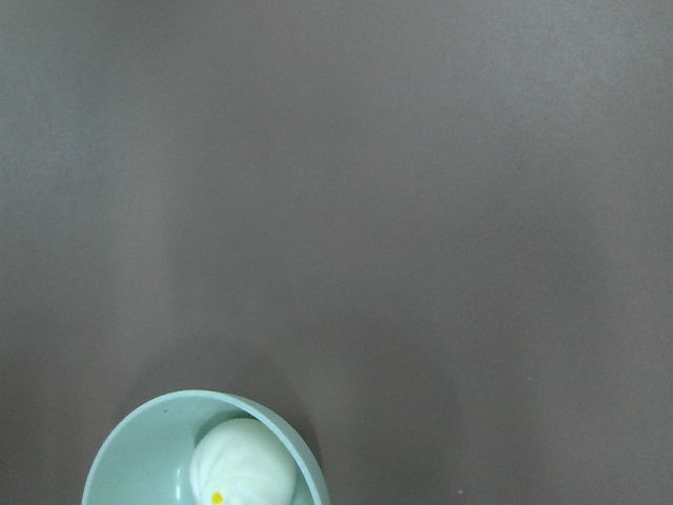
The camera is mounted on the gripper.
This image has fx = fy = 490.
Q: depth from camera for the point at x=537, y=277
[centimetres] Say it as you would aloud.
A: Twenty-six centimetres
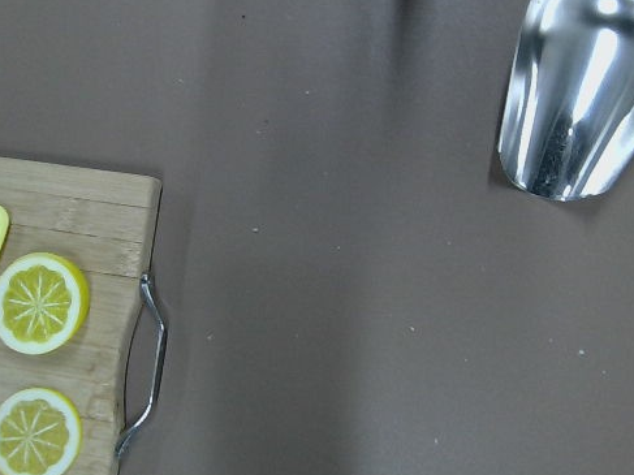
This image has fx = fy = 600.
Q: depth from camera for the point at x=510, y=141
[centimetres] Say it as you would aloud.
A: Thirty-six centimetres
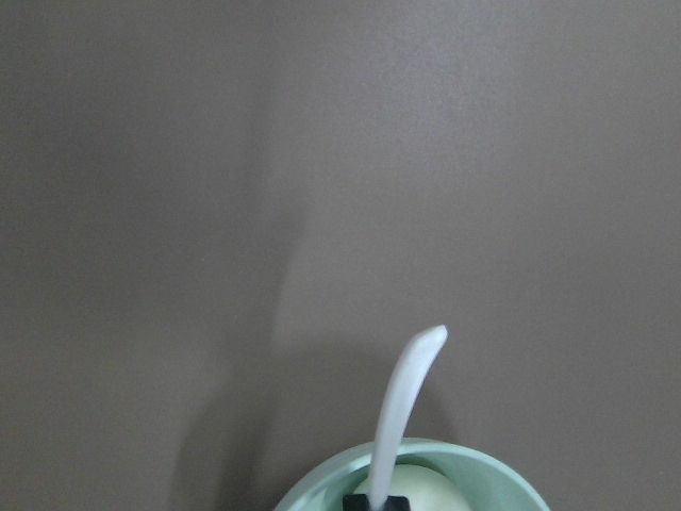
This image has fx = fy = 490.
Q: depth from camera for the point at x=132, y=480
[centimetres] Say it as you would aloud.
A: Twenty-one centimetres
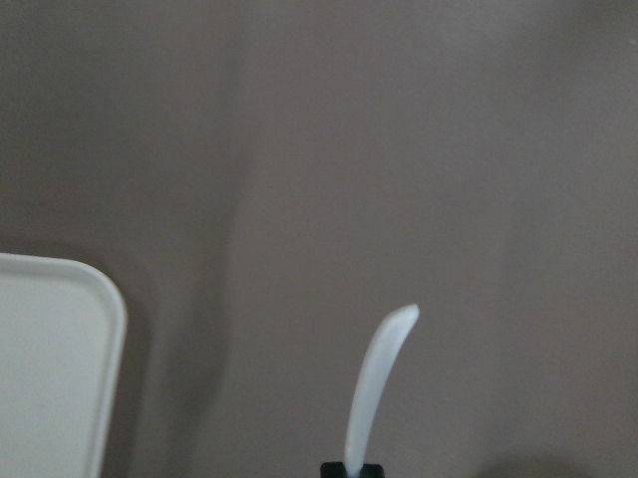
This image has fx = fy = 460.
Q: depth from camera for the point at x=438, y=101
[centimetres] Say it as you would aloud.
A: Twenty-eight centimetres
